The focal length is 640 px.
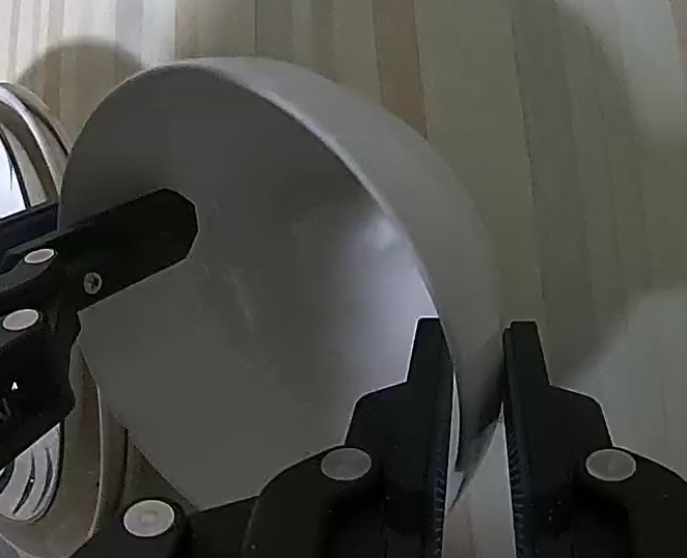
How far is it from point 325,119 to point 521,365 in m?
0.052

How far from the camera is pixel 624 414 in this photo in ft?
0.489

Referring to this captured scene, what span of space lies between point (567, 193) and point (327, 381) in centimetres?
8.0

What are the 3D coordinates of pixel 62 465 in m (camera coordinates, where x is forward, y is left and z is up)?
(0.222, 0.109, -0.073)

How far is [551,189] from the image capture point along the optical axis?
0.153 metres

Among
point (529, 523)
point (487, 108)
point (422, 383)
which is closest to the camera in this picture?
point (529, 523)

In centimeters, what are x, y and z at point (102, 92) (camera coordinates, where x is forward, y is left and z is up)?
(24.5, 10.3, 7.2)

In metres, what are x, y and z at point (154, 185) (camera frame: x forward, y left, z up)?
(0.160, 0.050, 0.023)

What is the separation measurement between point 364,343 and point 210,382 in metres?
0.045

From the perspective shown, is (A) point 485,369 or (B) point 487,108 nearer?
(A) point 485,369

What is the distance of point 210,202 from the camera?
0.560 ft

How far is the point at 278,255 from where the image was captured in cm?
17.5

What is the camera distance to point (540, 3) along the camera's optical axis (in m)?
0.148

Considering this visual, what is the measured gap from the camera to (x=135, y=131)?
0.143 metres

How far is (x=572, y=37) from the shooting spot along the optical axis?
145mm

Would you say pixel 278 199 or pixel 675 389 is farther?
pixel 278 199

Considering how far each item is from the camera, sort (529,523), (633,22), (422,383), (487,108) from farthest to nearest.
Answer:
(487,108)
(633,22)
(422,383)
(529,523)

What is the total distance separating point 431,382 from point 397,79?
0.334 ft

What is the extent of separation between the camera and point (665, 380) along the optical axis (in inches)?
5.61

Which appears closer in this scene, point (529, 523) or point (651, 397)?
point (529, 523)

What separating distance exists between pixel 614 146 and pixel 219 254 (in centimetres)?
10.9

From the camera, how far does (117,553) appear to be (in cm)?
6.9

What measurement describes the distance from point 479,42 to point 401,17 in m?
0.026
